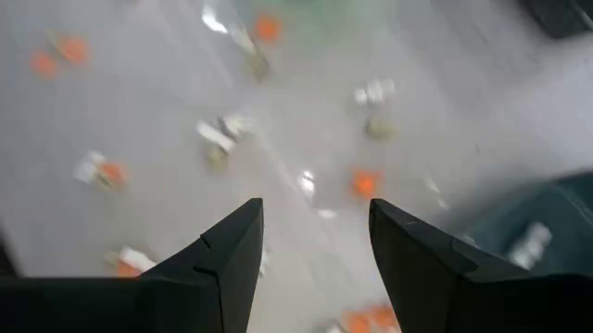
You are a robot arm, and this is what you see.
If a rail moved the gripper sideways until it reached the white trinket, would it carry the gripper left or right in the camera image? right
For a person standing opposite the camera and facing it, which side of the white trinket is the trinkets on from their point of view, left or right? right
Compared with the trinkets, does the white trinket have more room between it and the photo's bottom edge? no
